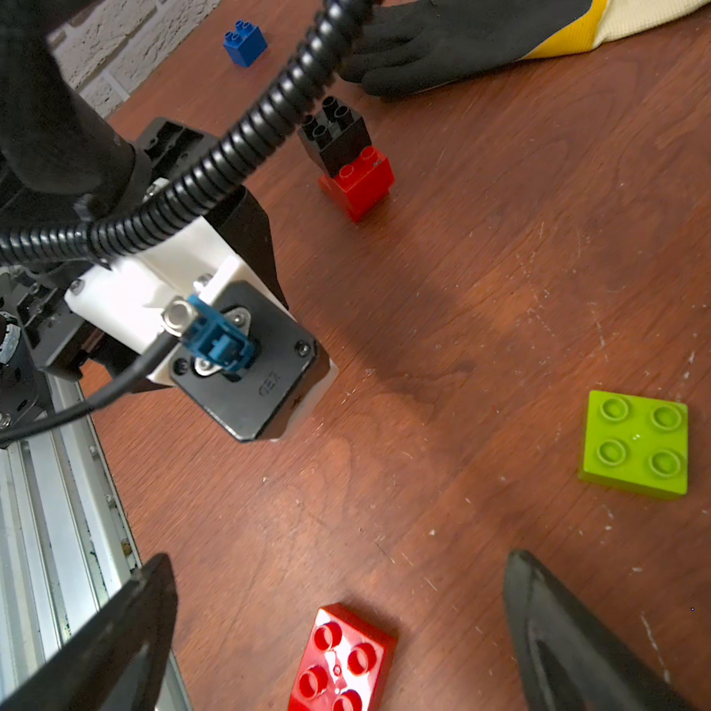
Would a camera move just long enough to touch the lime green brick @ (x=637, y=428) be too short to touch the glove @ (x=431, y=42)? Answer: yes
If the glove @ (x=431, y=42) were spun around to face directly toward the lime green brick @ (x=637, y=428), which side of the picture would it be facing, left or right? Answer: right
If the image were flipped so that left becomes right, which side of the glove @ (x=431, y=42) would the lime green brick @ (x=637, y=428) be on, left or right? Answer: left
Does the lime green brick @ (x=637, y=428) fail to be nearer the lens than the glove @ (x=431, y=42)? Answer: no
